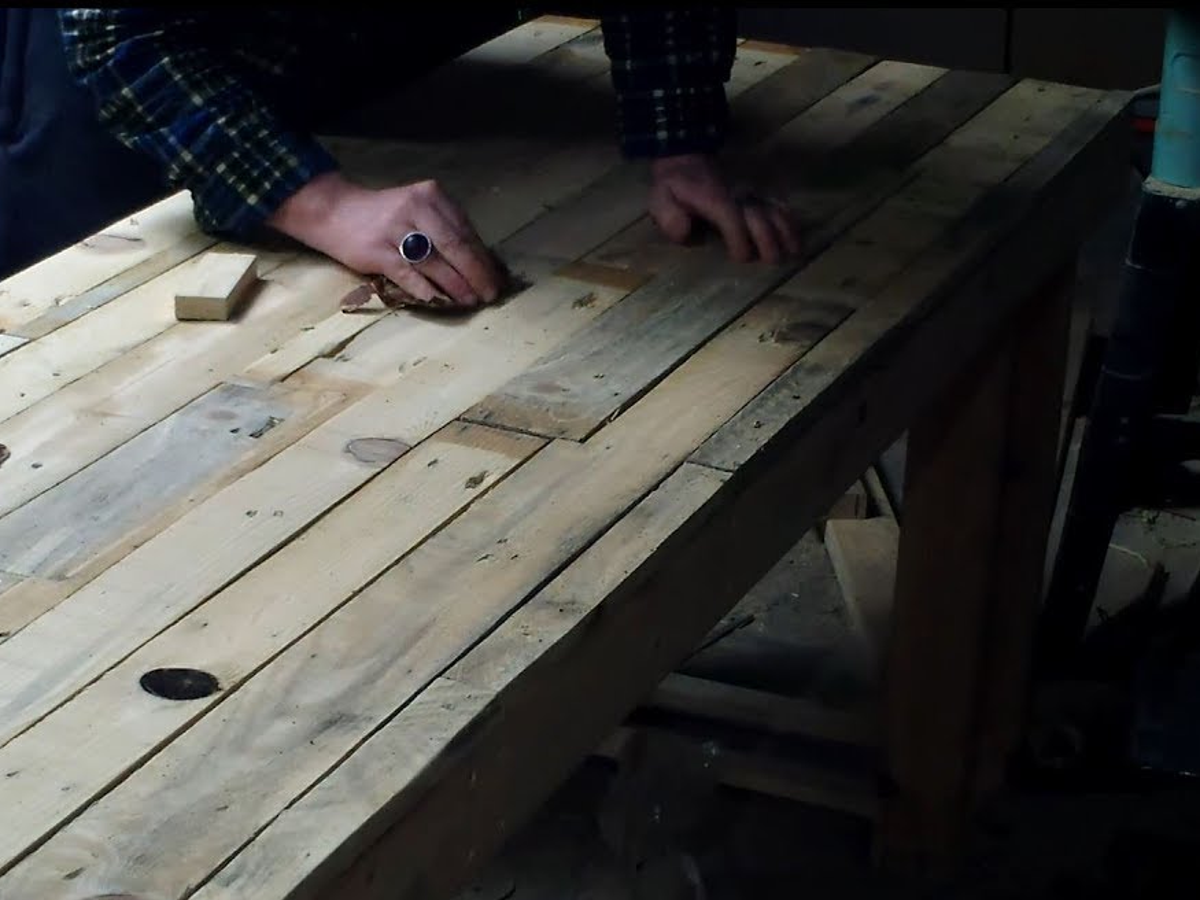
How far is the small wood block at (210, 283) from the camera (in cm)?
158.3
